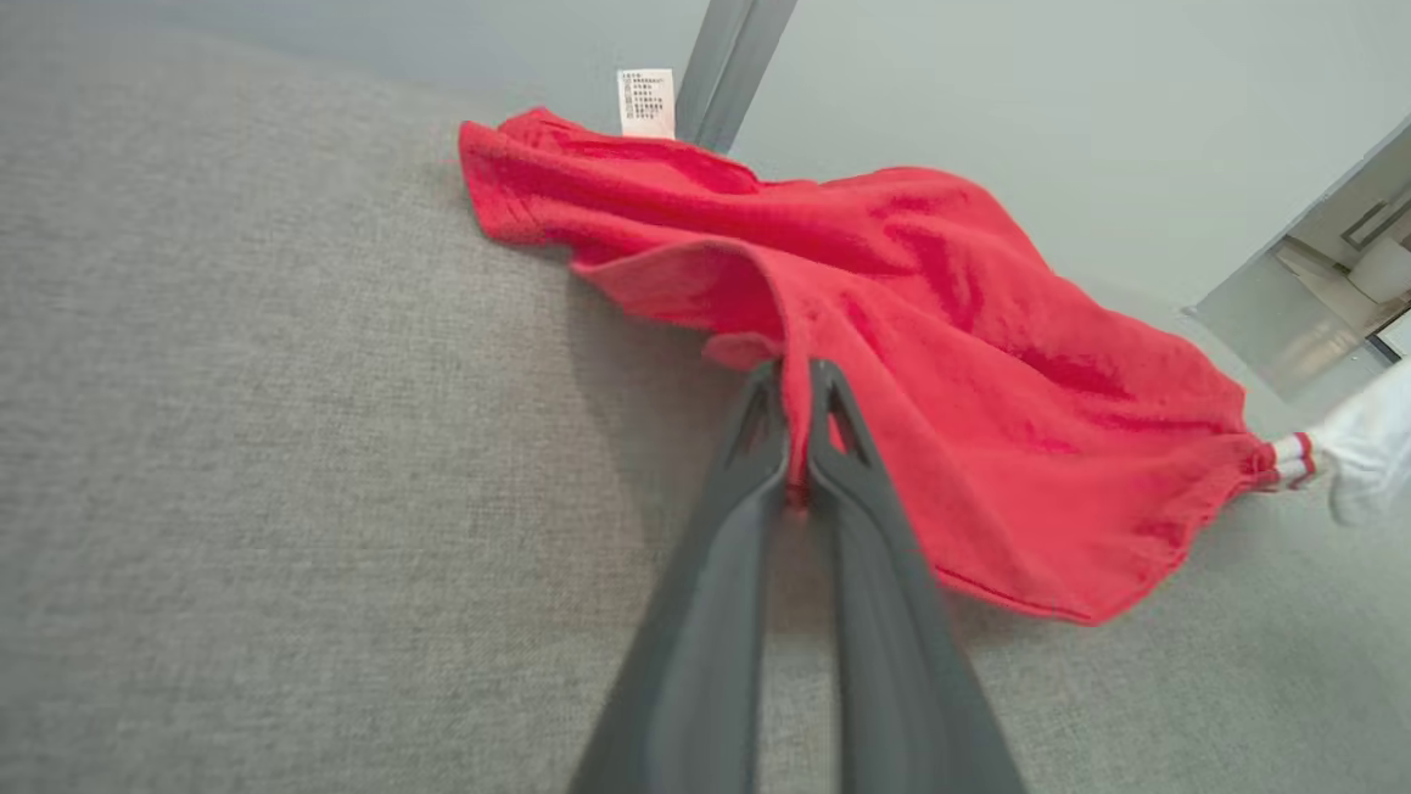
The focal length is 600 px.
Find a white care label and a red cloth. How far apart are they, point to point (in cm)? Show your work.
White care label: pixel (647, 91), depth ~ 28.0 cm
Red cloth: pixel (1068, 447), depth ~ 26.7 cm
Difference in the image plane ~ 25.4 cm
Depth difference = 28.0 - 26.7 = 1.3 cm
Distance = sqrt(difference in the image plane**2 + depth difference**2) = sqrt(25.4**2 + 1.3**2) = 25.4 cm
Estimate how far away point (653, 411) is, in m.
0.194
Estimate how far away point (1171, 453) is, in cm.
26.4
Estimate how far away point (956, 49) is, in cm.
63.3
